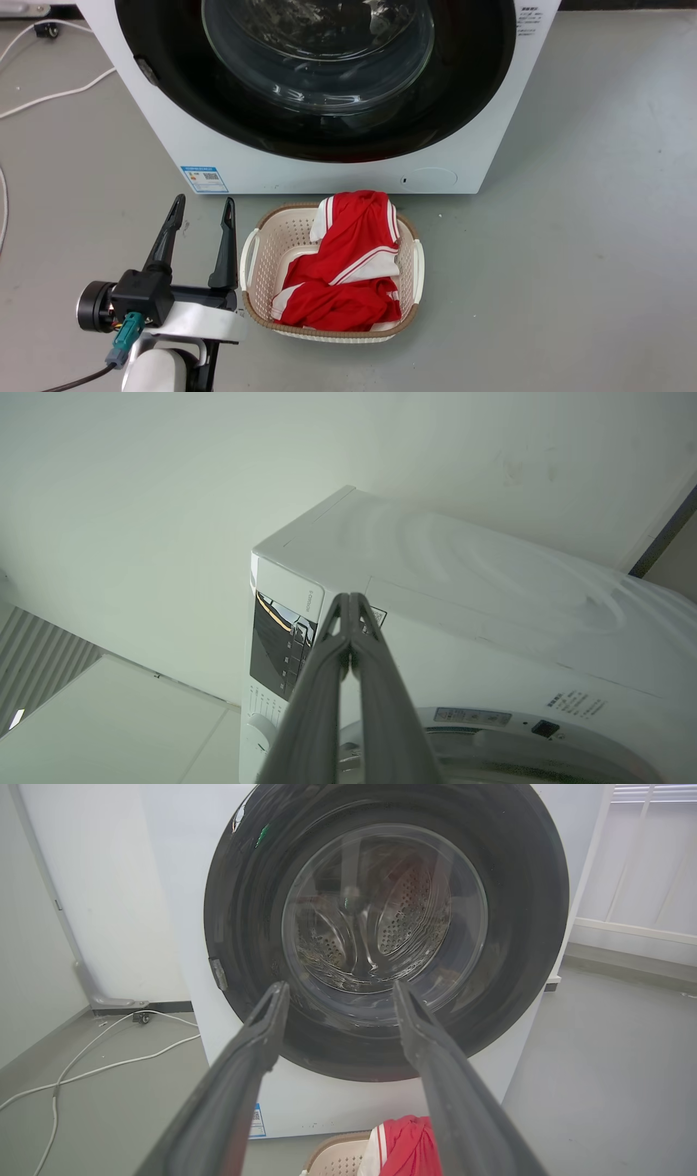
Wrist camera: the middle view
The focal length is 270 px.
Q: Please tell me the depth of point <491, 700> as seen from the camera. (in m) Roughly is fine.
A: 0.27 metres
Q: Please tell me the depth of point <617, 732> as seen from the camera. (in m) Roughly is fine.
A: 0.26 metres
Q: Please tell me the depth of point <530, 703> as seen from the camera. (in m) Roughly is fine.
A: 0.26 metres
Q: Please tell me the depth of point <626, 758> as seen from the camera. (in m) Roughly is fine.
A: 0.27 metres
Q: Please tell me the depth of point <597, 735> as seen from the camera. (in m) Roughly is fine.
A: 0.27 metres
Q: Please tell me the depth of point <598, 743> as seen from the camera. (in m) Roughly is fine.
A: 0.27 metres
